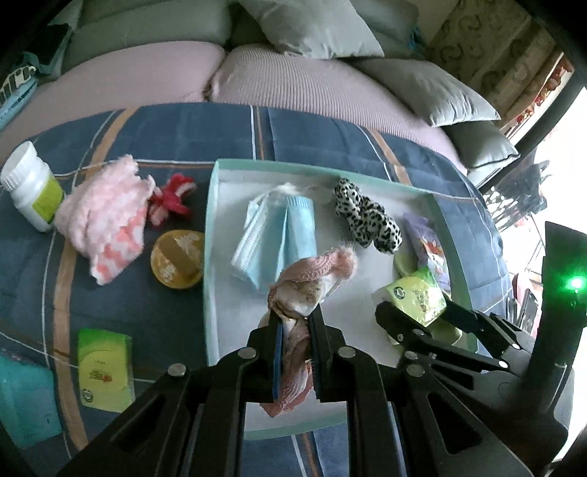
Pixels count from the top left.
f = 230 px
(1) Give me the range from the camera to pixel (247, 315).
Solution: 16.9 cm.
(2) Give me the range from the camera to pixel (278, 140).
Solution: 26.3 cm.
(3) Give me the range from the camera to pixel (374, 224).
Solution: 18.7 cm.
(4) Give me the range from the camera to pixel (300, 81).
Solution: 38.3 cm.
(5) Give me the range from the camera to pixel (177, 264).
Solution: 15.6 cm.
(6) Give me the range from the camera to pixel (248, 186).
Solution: 21.6 cm.
